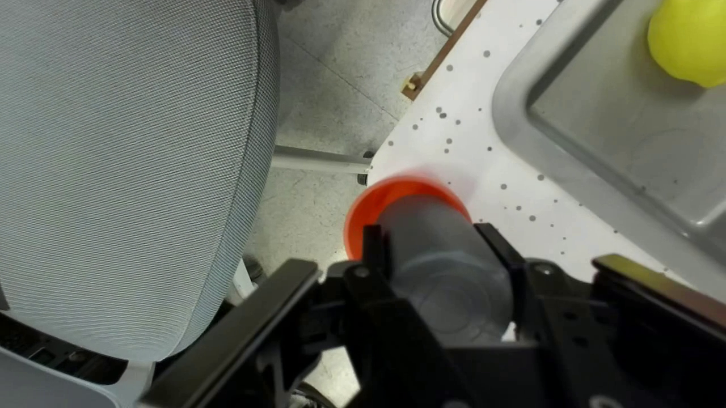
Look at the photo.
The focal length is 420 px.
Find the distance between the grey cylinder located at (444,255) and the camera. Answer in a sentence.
The distance from the camera to the grey cylinder located at (444,255) is 0.131 m.
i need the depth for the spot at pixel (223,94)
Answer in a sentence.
The distance between the camera and the spot at pixel (223,94) comes out to 0.335 m.
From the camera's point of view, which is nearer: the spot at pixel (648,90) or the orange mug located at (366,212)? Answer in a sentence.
Of the orange mug located at (366,212) and the spot at pixel (648,90), the one nearer the lens is the orange mug located at (366,212).
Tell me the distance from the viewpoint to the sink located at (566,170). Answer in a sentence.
Seen from the camera, the sink located at (566,170) lies at a depth of 0.201 m.
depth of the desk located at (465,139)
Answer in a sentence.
Along the camera's viewing axis, the desk located at (465,139) is 0.209 m out.
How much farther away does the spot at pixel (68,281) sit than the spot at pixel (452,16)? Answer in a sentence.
The spot at pixel (68,281) is more remote from the camera than the spot at pixel (452,16) by 0.113 m.
